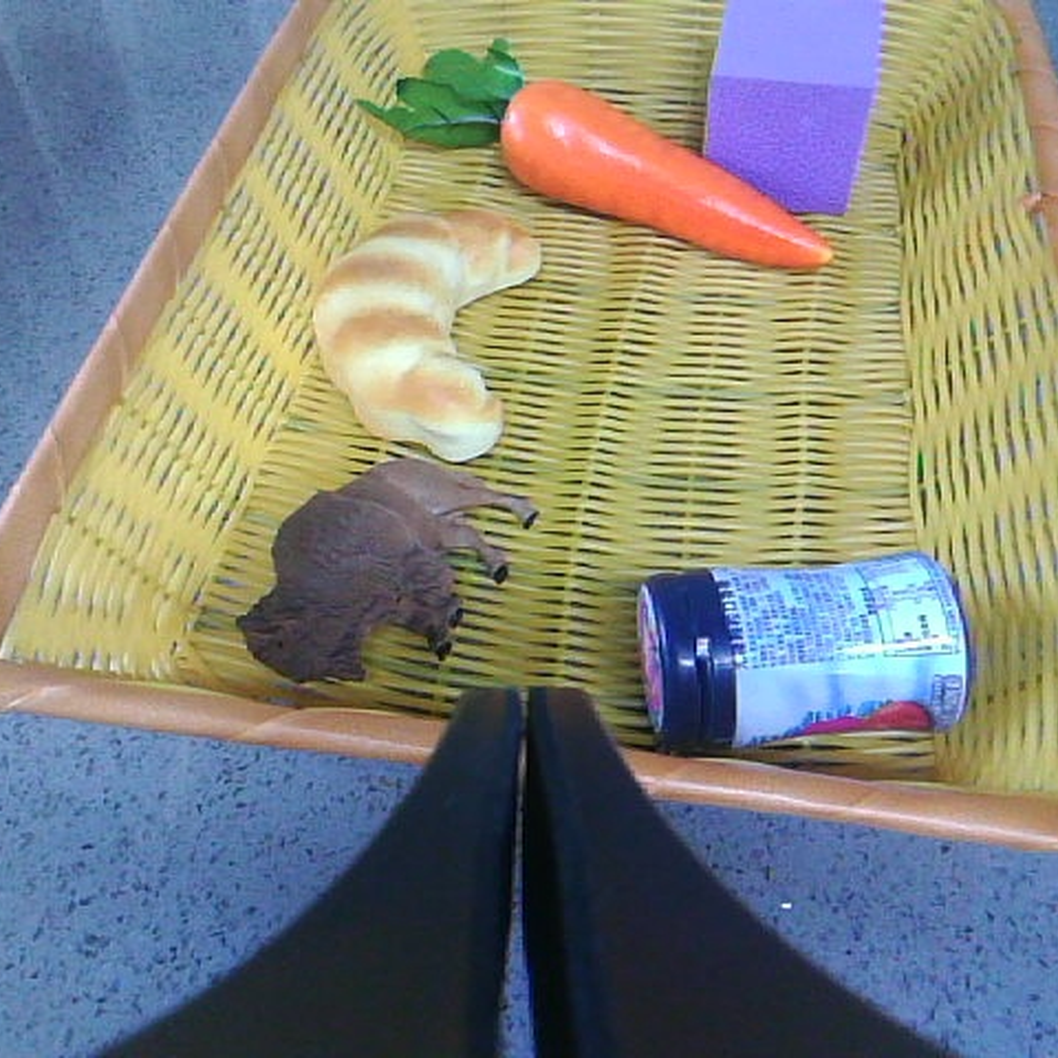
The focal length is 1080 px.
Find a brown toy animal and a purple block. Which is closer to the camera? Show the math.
Brown toy animal: at (360, 552), depth ≈ 31.2 cm
Purple block: at (796, 60), depth ≈ 40.7 cm
Depths: 31.2 < 40.7
Closer to the camera: brown toy animal
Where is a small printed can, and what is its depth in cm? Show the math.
Location: (757, 655)
Endpoints: (644, 667), (967, 634)
Apparent span = sqrt((967 - 644)^2 + (667 - 634)^2) = 325 px
Physical span ≈ 8.2 cm
Depth = focal length * physical span / apparent span = 1080 * 8.2 / 325 = 27.2 cm
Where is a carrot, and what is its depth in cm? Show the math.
Location: (576, 148)
Endpoints: (423, 75), (827, 245)
Apparent span = sqrt((827 - 423)^2 + (245 - 75)^2) = 438 px
Physical span ≈ 17.5 cm
Depth = focal length * physical span / apparent span = 1080 * 17.5 / 438 = 43.2 cm
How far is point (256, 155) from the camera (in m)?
0.376
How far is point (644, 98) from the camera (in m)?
0.481
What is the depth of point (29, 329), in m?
0.419
